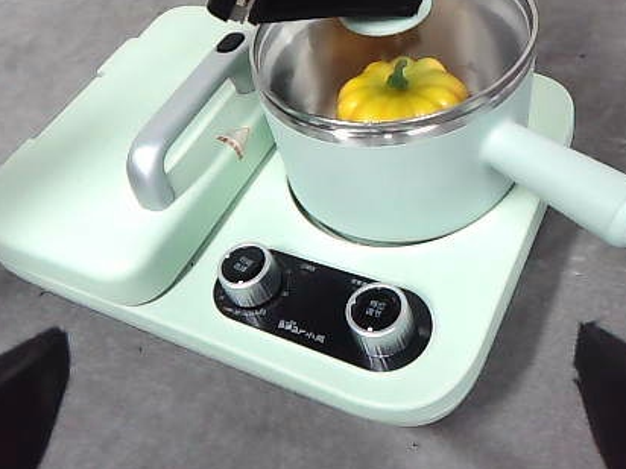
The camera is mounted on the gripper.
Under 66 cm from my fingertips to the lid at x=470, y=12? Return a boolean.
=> true
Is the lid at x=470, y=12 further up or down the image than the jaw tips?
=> up
